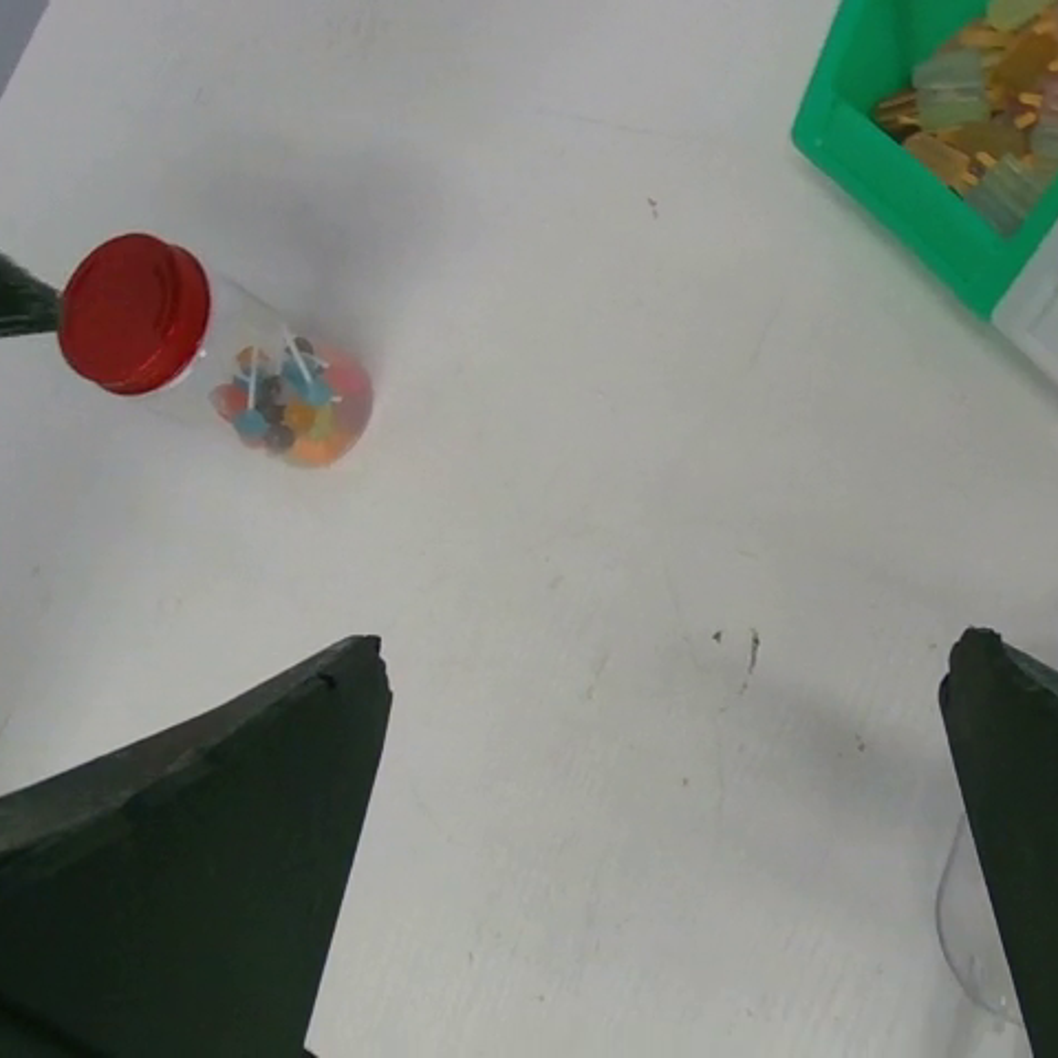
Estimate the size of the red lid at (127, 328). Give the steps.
Actual span ≈ 6.1 cm
Opposite edges: (102, 387), (164, 243)
Span in pixels = sqrt((164 - 102)^2 + (387 - 243)^2) = 157 px
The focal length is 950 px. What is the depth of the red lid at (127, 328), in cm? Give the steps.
Depth = focal length * actual span / span in pixels = 950 * 6.1 / 157 = 36.9 cm
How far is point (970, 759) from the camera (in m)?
0.136
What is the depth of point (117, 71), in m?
0.592
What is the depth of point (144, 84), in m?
0.582
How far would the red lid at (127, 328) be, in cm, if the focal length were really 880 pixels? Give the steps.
Depth = focal length * actual span / span in pixels = 880 * 6.1 / 157 = 34.2 cm
